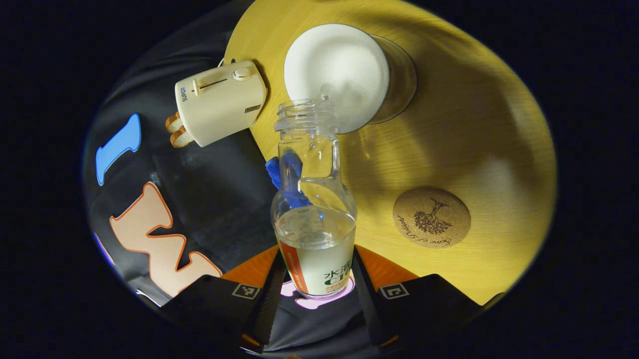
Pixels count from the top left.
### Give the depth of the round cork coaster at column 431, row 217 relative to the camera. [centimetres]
12.4

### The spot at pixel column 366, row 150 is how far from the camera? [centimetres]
16.2

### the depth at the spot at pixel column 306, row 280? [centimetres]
10.0

